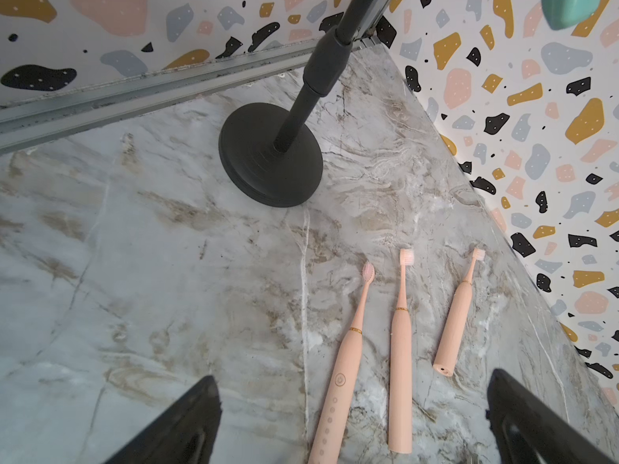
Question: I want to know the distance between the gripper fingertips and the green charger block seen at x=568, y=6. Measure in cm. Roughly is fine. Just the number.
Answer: 17

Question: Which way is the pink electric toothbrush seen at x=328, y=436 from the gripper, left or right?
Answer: left

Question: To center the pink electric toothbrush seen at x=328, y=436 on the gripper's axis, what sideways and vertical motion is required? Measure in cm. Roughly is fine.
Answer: 2 to the left, 16 down

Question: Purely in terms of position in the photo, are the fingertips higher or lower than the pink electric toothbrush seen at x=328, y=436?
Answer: Higher.

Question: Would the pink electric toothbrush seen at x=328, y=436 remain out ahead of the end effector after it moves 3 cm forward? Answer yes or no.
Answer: Yes.

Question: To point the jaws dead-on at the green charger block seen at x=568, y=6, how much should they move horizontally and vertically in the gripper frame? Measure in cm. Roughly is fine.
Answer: 9 to the right, 12 up

